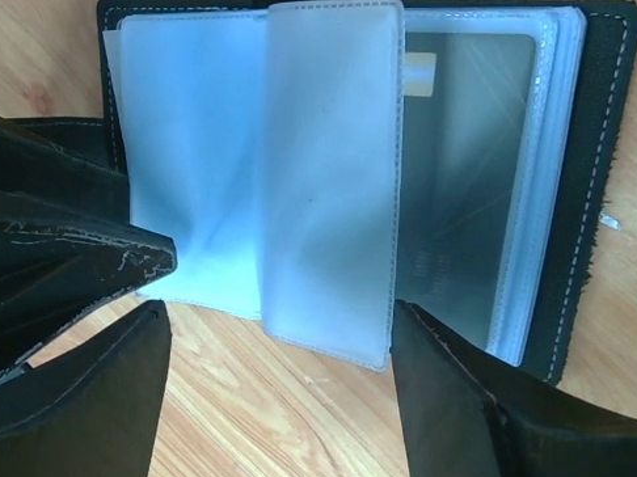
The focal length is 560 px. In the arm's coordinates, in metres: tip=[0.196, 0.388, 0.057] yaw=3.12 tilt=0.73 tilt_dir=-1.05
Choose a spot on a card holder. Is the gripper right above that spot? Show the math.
Card holder: at (540, 290)
Where the gripper would land: (290, 290)
Error right in the picture ≈ 0.068 m
Error up in the picture ≈ 0.005 m
Picture right, in the arm's axes = (cos(yaw), sin(yaw)) = (cos(3.12), sin(3.12)) = (-1.000, 0.022)
Picture up, in the arm's axes = (-sin(yaw), cos(yaw)) = (-0.022, -1.000)
Move = error right × picture right + error up × picture up = 0.068 × (-1.000, 0.022) + 0.005 × (-0.022, -1.000) = (-0.068, -0.004) m
Target = tip + move = (0.196, 0.388) + (-0.068, -0.004) = (0.128, 0.384) m
Length of the move = √((-0.068)² + (-0.004)²) = 0.068 m
Lined up (within 0.02 m)? 0.068 ≥ 0.02, so no
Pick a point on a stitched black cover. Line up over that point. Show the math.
Stitched black cover: at (614, 16)
Where the gripper would land: (290, 290)
Error right in the picture ≈ 0.076 m
Error up in the picture ≈ 0.075 m
Picture right, in the arm's axes = (cos(yaw), sin(yaw)) = (cos(3.12), sin(3.12)) = (-1.000, 0.022)
Picture up, in the arm's axes = (-sin(yaw), cos(yaw)) = (-0.022, -1.000)
Move = error right × picture right + error up × picture up = 0.076 × (-1.000, 0.022) + 0.075 × (-0.022, -1.000) = (-0.078, -0.073) m
Target = tip + move = (0.196, 0.388) + (-0.078, -0.073) = (0.118, 0.315) m
Length of the move = √((-0.078)² + (-0.073)²) = 0.107 m
Already lined up (within 0.02 m)? 0.107 ≥ 0.02, so no
